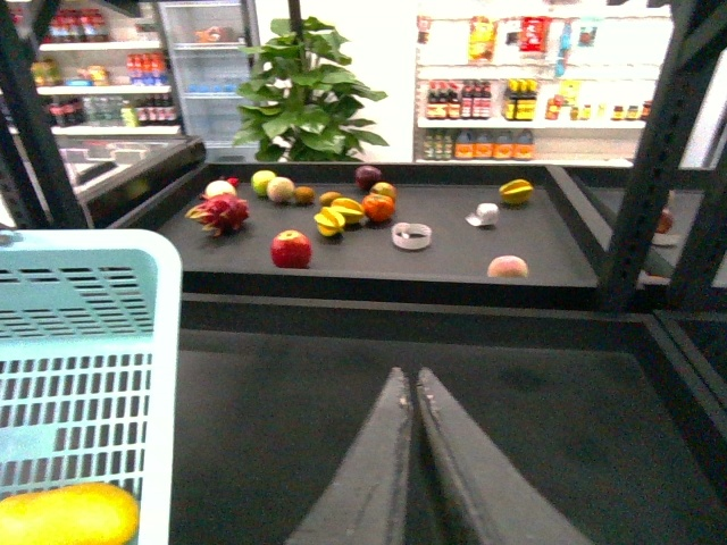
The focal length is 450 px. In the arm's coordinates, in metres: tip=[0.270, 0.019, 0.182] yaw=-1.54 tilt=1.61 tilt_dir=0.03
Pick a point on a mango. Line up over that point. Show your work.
Mango: pixel (63, 516)
Going straight down, the gripper lands: below the picture
Gap right in the picture ≈ -0.278 m
Gap up in the picture ≈ 0.169 m
Picture right, in the arm's axes = (cos(yaw), sin(yaw)) = (cos(-1.54), sin(-1.54)) = (0.031, -1.000)
Picture up, in the arm's axes = (-sin(yaw), cos(yaw)) = (1.000, 0.031)
Move = gap right * picture right + gap up * picture up = -0.278 * (0.031, -1.000) + 0.169 * (1.000, 0.031) = (0.160, 0.283) m
New position = tip + move = (0.270, 0.019) + (0.160, 0.283) = (0.430, 0.302) m
Length of the move = sqrt(0.160^2 + 0.283^2) = 0.325 m
Lined up before the move (within 0.02 m)? 0.325 >= 0.02, so no
